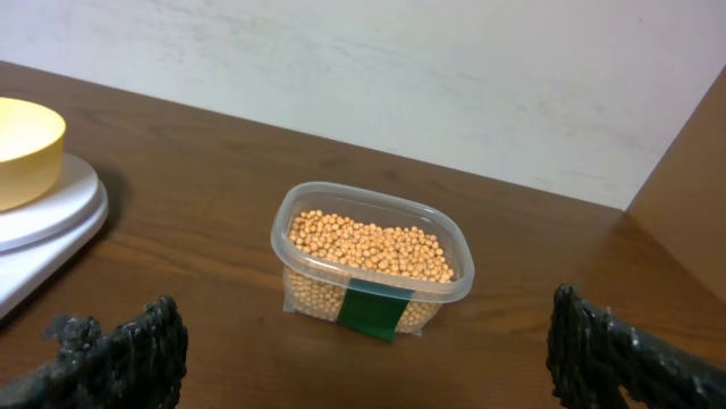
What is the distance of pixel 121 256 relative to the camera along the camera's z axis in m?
0.31

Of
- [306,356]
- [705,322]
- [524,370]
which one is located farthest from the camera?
[705,322]

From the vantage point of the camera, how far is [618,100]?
0.59 meters

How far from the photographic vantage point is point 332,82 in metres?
0.57

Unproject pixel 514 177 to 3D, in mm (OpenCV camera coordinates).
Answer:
(276, -44, 654)

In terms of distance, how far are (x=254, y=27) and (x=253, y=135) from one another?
0.15 metres

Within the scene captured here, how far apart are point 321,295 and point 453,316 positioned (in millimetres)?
132

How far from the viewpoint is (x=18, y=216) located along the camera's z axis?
260mm

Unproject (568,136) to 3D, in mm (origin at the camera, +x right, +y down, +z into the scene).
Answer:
(353, -110, 617)

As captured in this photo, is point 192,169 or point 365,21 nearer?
point 192,169

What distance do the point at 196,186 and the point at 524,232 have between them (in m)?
0.42

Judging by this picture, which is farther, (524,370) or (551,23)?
(551,23)

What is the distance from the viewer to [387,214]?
1.144 feet

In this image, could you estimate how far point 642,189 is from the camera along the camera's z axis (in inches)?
26.29

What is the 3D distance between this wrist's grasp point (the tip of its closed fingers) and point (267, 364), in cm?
19.0

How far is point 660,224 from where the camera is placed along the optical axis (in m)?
0.62

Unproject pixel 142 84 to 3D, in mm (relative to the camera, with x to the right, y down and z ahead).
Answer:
(-340, -184, 572)

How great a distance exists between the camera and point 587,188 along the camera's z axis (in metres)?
0.67

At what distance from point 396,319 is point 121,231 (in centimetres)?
25.7

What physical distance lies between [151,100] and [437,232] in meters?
0.51

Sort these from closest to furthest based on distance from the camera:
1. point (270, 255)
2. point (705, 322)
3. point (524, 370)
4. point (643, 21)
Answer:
1. point (524, 370)
2. point (270, 255)
3. point (705, 322)
4. point (643, 21)

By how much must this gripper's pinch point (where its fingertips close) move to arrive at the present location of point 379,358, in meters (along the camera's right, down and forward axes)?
(0.015, 0.084, 0.185)

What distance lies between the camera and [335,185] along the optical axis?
339 mm

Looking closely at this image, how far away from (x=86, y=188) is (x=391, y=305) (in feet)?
0.89

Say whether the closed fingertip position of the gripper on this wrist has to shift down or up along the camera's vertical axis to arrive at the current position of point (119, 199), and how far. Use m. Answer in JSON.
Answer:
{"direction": "up", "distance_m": 0.038}

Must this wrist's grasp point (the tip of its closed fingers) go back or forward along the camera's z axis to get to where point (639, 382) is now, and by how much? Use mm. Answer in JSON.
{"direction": "back", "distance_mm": 32}

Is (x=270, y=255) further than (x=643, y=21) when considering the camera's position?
No
